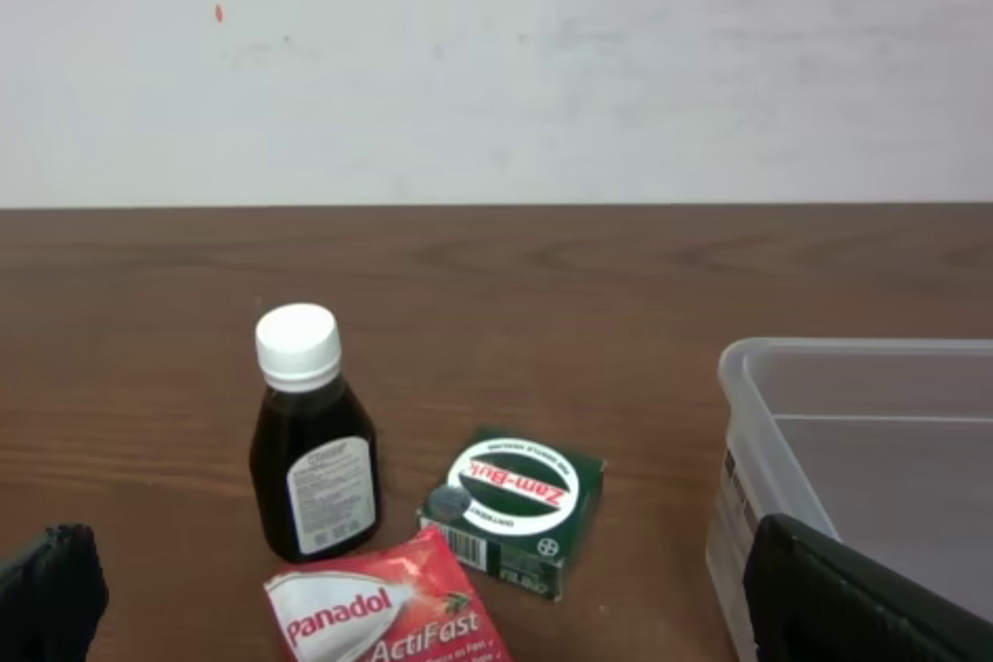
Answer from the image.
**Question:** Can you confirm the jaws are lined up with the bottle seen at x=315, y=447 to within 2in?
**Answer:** No.

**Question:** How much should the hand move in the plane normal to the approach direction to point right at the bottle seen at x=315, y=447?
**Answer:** Left by 1.4in / down by 3.4in.

